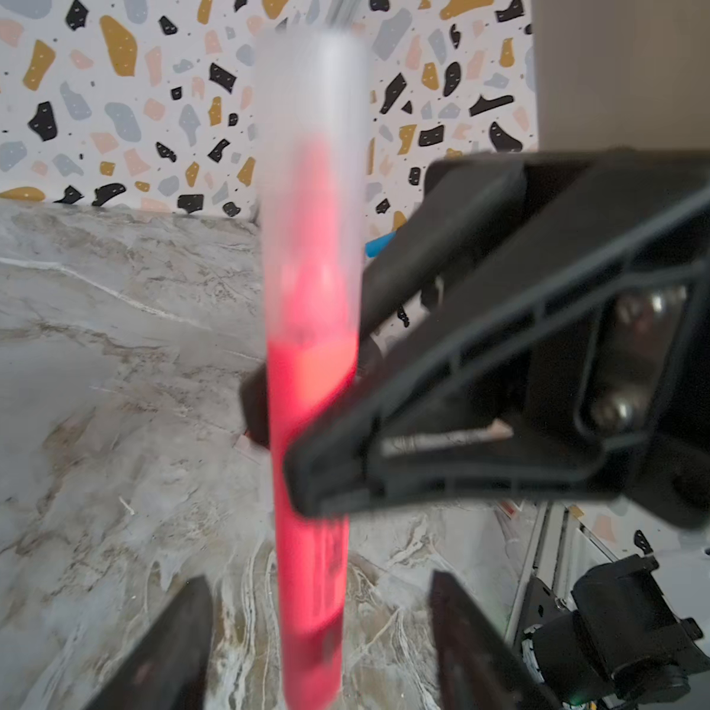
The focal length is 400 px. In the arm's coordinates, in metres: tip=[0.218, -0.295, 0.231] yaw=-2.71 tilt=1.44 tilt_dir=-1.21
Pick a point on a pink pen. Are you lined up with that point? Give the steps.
Pink pen: at (309, 65)
Spot straight below the gripper: (325, 594)
Error right in the picture ≈ -0.048 m
Error up in the picture ≈ 0.013 m
Picture right, in the arm's axes = (cos(yaw), sin(yaw)) = (cos(-2.71), sin(-2.71)) = (-0.908, -0.418)
Picture up, in the arm's axes = (-sin(yaw), cos(yaw)) = (0.418, -0.908)
Move = error right × picture right + error up × picture up = -0.048 × (-0.908, -0.418) + 0.013 × (0.418, -0.908) = (0.049, 0.008) m
New position = tip + move = (0.218, -0.295) + (0.049, 0.008) = (0.267, -0.287) m
Length of the move = √(0.049² + 0.008²) = 0.050 m
Lined up (within 0.02 m)? 0.050 ≥ 0.02, so no
